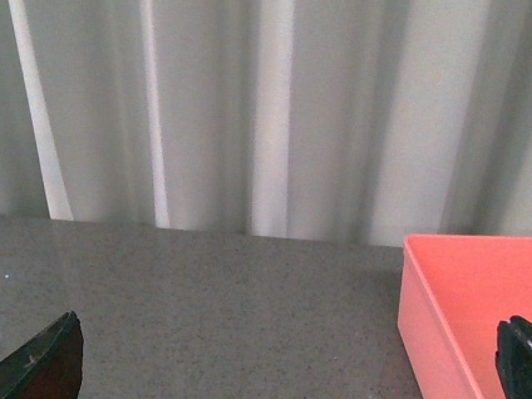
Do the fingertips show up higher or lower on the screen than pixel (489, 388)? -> Higher.
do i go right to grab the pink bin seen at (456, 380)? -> Yep.
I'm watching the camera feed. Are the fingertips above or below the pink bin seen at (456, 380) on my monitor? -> Above.
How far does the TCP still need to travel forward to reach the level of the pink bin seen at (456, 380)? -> 17.6 cm.
